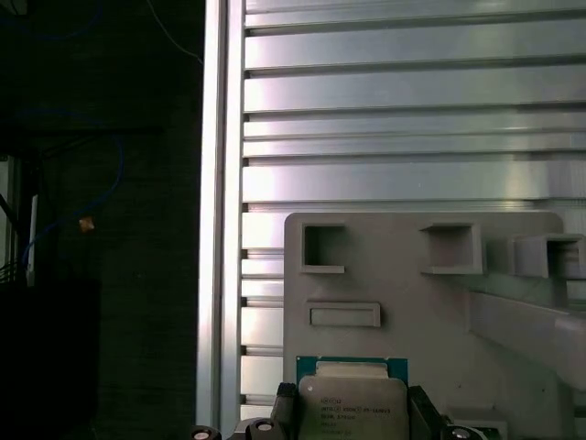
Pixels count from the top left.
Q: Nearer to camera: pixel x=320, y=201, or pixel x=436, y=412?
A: pixel x=436, y=412
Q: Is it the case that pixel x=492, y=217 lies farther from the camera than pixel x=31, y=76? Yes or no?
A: no
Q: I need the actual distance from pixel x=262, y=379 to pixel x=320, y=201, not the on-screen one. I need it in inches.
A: 6.1in
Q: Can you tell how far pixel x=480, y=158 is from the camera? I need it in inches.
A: 11.8in
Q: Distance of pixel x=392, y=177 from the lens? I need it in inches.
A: 11.8in
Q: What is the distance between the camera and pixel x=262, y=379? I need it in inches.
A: 11.8in
